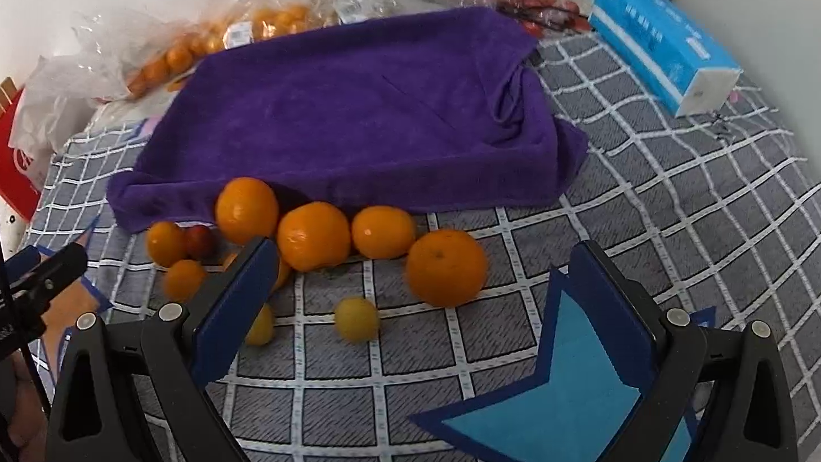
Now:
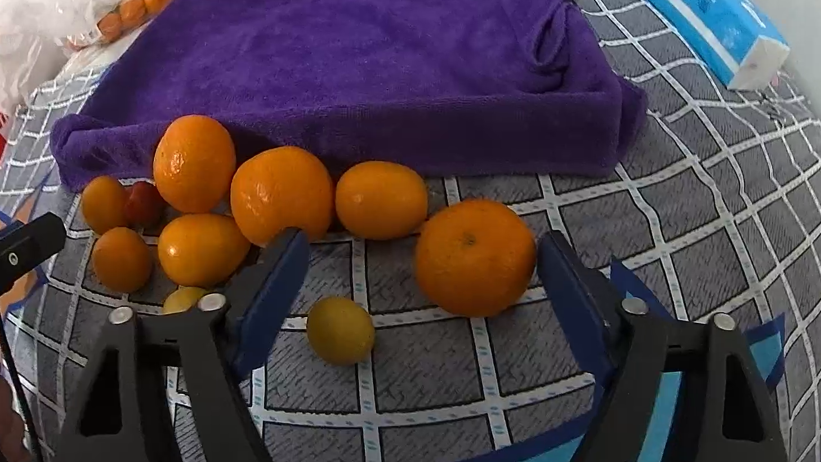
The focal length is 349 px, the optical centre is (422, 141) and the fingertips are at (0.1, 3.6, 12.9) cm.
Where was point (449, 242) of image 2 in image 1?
[425, 258]
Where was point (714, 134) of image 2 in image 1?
[651, 162]
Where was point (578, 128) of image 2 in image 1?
[523, 172]
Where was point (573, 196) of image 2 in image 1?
[522, 222]
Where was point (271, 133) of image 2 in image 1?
[303, 189]
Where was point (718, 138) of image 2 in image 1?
[656, 165]
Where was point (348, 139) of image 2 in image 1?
[357, 190]
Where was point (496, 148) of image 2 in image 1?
[462, 191]
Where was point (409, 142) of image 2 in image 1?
[402, 190]
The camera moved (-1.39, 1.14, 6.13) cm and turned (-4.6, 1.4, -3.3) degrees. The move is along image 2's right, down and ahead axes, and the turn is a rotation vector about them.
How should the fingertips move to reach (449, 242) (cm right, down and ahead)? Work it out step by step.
In image 1: (425, 258)
Lens distortion: small
Corrected for the turn = (425, 258) rotated by (4.6, -1.4, 3.3) degrees = (411, 227)
Shift in x = 411 - 449 = -38 px
Pixels from centre = 411 - 422 = -11 px
Depth = (focal length * move right - pixels from centre * move ahead) / shift = (349 * (-1.39) - (-11) * 6.13) / (-38) = (-485.11 - (-67.43)) / (-38) = -417.68 / (-38) = 11.0 cm
Right of the camera = (x - centre x) * depth / focal length = (449 - 422) * 11.0 / 349 = 0.9 cm
Down from the camera = (y - centre y) * depth / focal length = (242 - 141) * 11.0 / 349 = 3.2 cm
Offset = (right, down, depth) - fingertips = (0.9, 3.2, 11.0) - (0.1, 3.6, 12.9) = (0.8, -0.4, -1.9) cm
Between the fingers? yes
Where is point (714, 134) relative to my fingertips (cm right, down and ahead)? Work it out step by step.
In image 1: (651, 162)
Lens distortion: too large to triangulate
Depth by eye ≈ 15.0 cm
Right of the camera ≈ 17.0 cm
Down from the camera ≈ -0.4 cm
Offset = (right, down, depth) - fingertips = (17.0, -0.4, 15.0) - (0.1, 3.6, 12.9) = (16.9, -4.0, 2.1) cm
Between the fingers? no
